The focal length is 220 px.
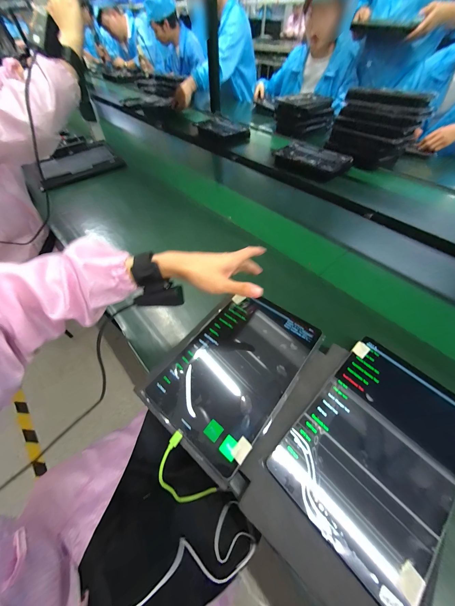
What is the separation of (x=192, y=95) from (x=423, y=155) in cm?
120.4

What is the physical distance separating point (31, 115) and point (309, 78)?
4.726ft

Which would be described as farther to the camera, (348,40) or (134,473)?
(348,40)

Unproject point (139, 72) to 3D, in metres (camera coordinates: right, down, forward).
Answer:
(-0.718, -1.879, 1.752)

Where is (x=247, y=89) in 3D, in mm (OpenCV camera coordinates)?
(141, -1484, 1496)

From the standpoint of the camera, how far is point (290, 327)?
369 millimetres

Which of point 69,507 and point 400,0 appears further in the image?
point 400,0

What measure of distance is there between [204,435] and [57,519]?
0.283 metres

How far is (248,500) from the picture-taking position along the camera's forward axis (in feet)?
0.836

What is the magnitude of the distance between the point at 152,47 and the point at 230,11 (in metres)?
0.925

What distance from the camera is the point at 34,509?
33.7 cm

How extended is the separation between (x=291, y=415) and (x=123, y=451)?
0.364m

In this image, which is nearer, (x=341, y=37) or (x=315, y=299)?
(x=315, y=299)

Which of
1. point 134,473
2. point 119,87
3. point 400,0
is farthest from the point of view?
point 119,87

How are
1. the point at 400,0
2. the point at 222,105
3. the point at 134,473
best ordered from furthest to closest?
the point at 222,105 > the point at 400,0 > the point at 134,473

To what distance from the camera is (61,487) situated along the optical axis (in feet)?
1.229

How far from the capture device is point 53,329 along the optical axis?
0.926 ft

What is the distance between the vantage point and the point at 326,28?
3.379 ft

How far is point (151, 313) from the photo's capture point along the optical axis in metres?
0.446

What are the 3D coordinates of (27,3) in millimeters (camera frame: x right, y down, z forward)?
(-747, -1117, 803)

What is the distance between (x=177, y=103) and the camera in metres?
1.189

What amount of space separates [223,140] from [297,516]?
4.124 feet

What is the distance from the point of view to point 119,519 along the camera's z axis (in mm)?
351
